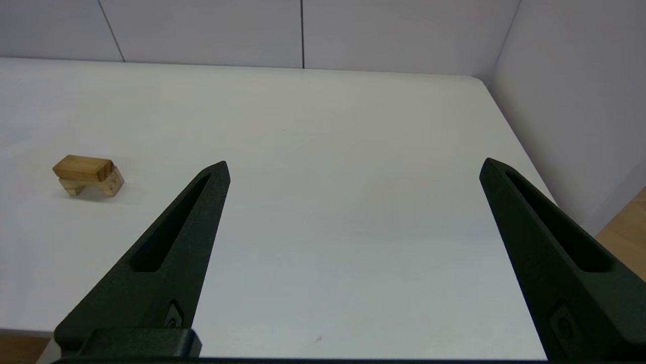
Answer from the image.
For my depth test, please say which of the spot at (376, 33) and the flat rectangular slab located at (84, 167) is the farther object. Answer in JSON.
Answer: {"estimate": "spot at (376, 33)"}
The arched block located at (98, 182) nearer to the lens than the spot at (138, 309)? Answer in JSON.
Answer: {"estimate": false}
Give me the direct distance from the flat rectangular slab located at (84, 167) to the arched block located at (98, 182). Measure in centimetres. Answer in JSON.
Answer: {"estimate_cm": 2.4}
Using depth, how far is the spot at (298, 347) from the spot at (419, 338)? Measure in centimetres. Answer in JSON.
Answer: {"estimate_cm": 11.3}
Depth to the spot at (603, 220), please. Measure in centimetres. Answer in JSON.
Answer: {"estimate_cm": 40.4}
